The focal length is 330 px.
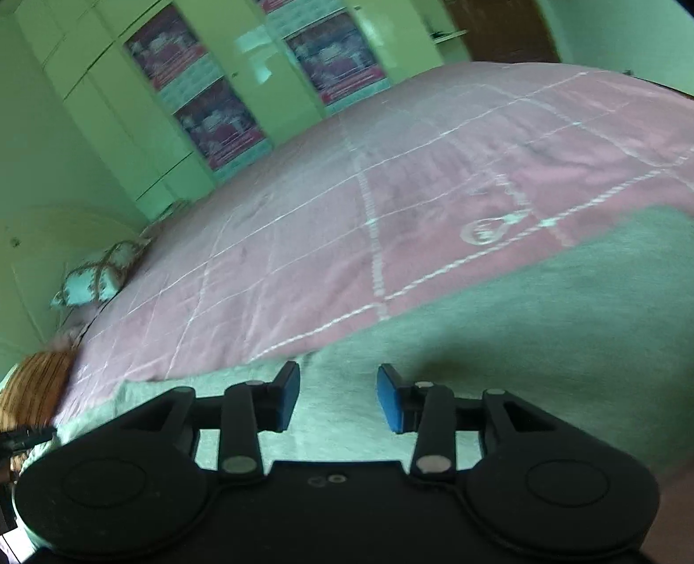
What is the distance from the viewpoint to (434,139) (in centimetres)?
50.8

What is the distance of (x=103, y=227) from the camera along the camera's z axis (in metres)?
1.518

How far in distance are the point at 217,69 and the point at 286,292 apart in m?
1.776

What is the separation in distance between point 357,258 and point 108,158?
2.208 meters

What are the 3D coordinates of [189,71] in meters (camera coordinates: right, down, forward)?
(-0.888, -1.216, 1.472)

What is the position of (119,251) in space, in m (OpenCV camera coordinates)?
(-0.880, -0.129, 1.073)

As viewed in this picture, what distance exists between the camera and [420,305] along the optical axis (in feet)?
0.812

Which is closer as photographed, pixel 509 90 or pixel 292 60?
pixel 509 90

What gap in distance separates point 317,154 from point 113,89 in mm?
1732

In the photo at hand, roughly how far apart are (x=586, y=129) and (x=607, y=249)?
252 millimetres

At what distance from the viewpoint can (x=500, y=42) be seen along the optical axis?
178.7 centimetres

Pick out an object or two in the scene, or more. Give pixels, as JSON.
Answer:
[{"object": "pants", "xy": [545, 311]}]

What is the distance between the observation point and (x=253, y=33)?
1.399 meters

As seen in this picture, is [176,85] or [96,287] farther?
[176,85]

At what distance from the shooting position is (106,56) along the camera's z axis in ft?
4.147

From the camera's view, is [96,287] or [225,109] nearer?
[96,287]

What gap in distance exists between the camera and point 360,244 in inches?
14.86

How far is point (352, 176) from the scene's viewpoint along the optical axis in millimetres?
551
